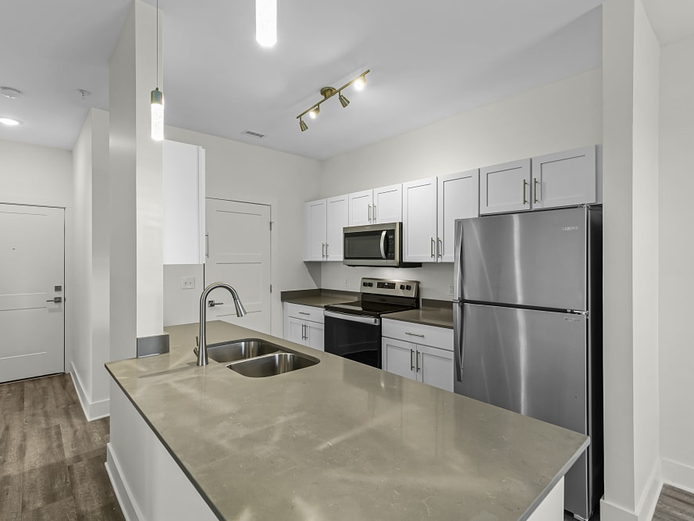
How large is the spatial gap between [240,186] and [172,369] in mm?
2848

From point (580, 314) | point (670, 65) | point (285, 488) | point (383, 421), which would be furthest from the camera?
point (670, 65)

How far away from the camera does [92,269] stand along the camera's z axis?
10.5 ft

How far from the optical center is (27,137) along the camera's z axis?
3826 millimetres

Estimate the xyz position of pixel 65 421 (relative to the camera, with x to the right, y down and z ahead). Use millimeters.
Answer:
(-2362, 1347, 3069)

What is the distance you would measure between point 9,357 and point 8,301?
61cm

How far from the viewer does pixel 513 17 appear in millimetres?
2063

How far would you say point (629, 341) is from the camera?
185 centimetres

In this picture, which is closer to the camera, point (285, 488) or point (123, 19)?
point (285, 488)

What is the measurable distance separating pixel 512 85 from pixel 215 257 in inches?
124

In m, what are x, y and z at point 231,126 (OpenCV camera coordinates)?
(-1.15, -1.33, 3.68)

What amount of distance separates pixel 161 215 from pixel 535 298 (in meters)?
2.11

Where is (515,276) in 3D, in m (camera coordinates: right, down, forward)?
(0.98, 0.10, 2.22)

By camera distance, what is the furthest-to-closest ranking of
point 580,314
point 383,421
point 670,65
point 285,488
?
1. point 670,65
2. point 580,314
3. point 383,421
4. point 285,488

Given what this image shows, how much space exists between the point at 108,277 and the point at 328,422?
295cm

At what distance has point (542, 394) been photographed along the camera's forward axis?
2103 mm

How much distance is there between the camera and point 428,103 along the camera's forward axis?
319 cm

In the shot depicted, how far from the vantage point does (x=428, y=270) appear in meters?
3.71

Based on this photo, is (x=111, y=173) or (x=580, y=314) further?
(x=111, y=173)

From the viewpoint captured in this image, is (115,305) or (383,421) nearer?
(383,421)

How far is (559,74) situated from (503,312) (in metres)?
1.79

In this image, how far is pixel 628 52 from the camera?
186 cm

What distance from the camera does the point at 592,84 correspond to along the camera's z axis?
2.66 metres
